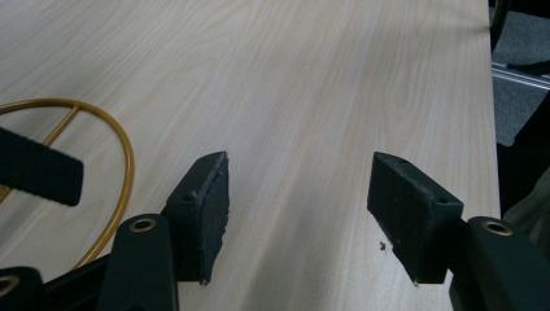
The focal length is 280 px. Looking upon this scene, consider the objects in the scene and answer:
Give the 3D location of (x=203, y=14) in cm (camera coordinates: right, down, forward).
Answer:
(-7.0, -13.9, 27.6)

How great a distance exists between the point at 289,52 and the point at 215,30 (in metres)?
0.075

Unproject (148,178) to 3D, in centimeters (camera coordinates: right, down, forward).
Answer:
(-8.2, 1.5, 18.2)

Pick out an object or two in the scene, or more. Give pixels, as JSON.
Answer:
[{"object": "gold ring", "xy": [122, 161]}]

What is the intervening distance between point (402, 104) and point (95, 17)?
0.973 feet

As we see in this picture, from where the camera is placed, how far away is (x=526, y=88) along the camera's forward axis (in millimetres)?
1148

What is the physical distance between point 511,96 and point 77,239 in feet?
4.835

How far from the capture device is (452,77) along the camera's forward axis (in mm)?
236

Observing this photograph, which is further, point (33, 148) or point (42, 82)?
point (42, 82)

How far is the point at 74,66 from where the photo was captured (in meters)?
0.236

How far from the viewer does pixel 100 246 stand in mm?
157

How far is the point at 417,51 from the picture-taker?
9.95 inches

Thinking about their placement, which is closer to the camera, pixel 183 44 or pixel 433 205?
pixel 433 205

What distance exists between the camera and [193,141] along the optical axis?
198mm

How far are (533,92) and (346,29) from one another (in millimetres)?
1325

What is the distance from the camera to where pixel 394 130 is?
0.675ft

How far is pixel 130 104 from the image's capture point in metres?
0.215

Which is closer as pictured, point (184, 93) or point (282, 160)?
point (282, 160)
